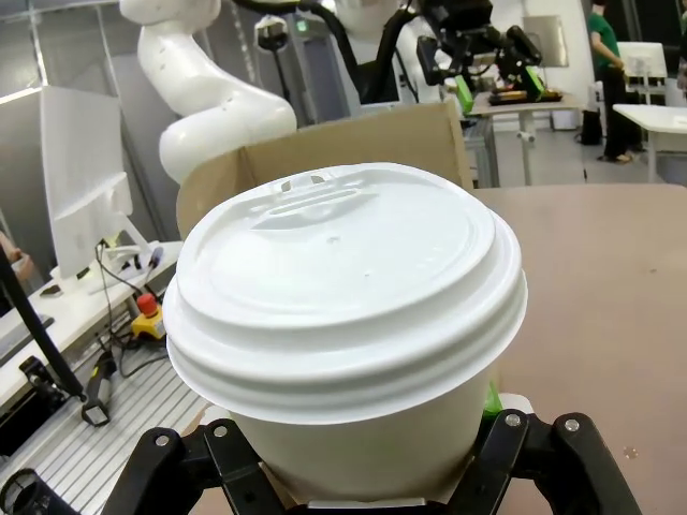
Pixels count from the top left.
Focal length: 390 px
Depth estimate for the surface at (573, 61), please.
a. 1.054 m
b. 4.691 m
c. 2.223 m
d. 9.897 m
b. 4.691 m
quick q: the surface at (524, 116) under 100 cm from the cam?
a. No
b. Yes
a. No
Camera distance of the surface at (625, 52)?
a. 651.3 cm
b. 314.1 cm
b. 314.1 cm
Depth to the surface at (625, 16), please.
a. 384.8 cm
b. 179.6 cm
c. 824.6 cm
a. 384.8 cm
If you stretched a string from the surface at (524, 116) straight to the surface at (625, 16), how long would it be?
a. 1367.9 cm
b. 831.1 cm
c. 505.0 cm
c. 505.0 cm
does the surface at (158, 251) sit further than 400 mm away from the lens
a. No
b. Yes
b. Yes
